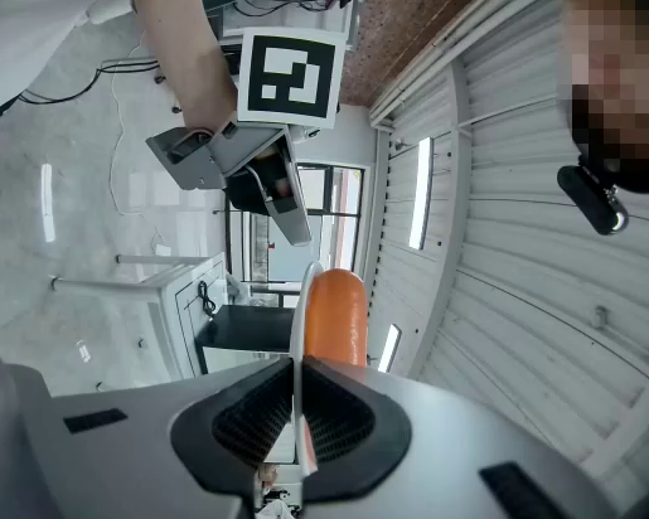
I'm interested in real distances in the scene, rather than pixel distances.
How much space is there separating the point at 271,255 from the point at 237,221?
84.4 centimetres

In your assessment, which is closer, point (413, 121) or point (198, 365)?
point (198, 365)

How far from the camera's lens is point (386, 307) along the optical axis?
129.49 inches

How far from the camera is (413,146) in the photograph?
253.9 cm

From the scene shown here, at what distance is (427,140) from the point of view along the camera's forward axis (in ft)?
5.635

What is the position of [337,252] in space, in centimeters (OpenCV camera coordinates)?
(26.5, -14.5, 397.4)

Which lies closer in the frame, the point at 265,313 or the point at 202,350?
the point at 202,350

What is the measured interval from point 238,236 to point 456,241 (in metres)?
3.129

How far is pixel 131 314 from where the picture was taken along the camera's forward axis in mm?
963

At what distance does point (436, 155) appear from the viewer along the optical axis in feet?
6.862

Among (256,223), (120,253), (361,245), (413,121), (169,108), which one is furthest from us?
(361,245)

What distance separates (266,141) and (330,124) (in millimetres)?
48

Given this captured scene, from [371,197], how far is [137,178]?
3.529m

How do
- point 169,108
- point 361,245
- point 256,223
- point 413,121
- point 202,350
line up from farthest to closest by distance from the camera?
1. point 361,245
2. point 256,223
3. point 413,121
4. point 169,108
5. point 202,350

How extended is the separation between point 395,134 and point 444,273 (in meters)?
2.654

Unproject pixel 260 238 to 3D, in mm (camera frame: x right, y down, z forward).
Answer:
(-1204, -400, 3434)

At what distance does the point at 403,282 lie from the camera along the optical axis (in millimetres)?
2833

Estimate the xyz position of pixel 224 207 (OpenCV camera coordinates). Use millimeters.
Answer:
(-1680, -914, 2915)

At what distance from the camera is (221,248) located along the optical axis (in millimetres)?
2841

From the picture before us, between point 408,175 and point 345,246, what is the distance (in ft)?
5.921

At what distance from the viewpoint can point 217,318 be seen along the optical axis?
0.818m

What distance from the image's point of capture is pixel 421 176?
1.886 metres

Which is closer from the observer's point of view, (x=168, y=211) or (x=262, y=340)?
(x=262, y=340)
